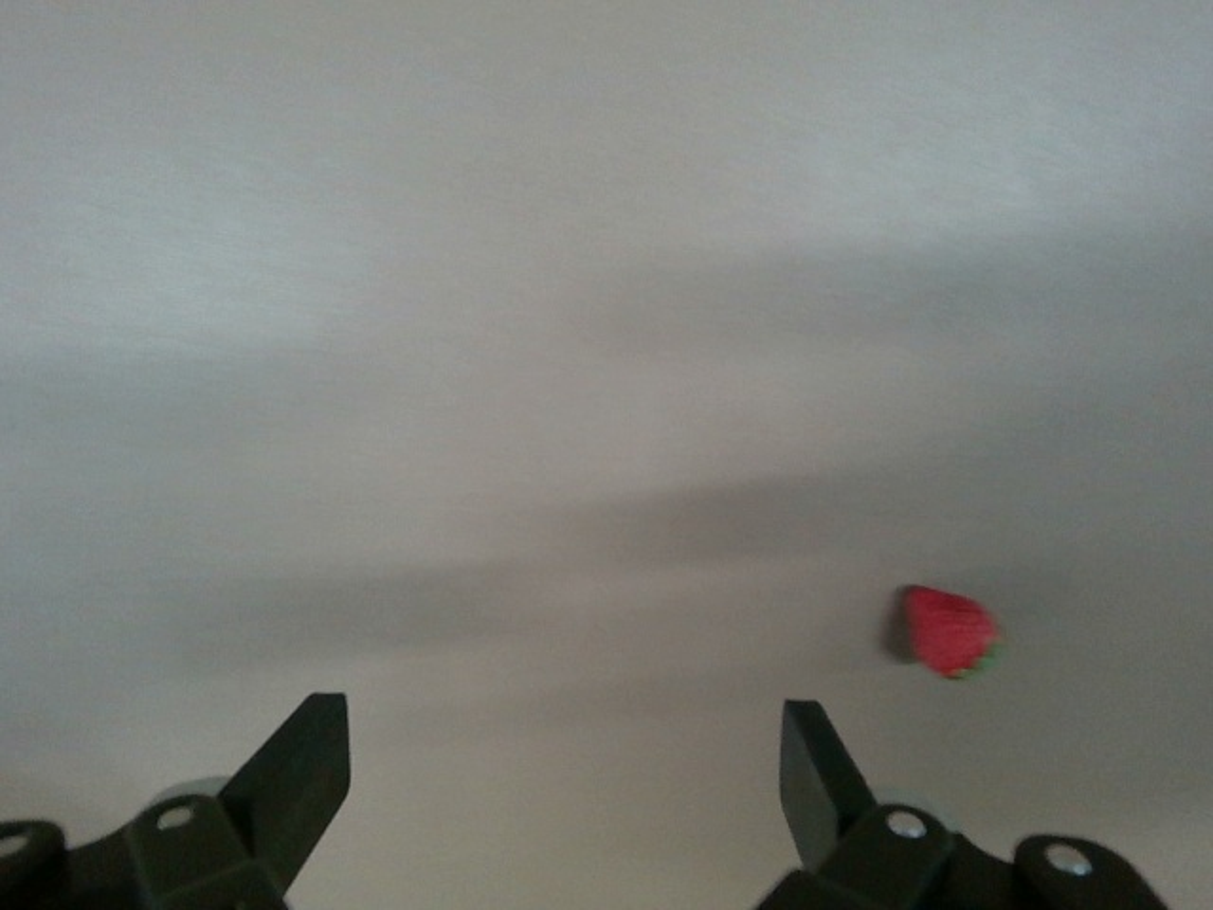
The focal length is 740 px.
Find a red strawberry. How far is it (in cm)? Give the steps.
Position in the image: (954, 634)
Endpoints: (945, 592), (964, 675)
Apparent size = sqrt((964 - 945)^2 + (675 - 592)^2) = 85 px
Real size ≈ 3.1 cm
Depth = focal length * real size / apparent size = 740 * 3.1 / 85 = 27.0 cm
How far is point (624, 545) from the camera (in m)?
0.282
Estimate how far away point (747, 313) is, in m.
0.262
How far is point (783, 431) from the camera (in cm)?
27.4
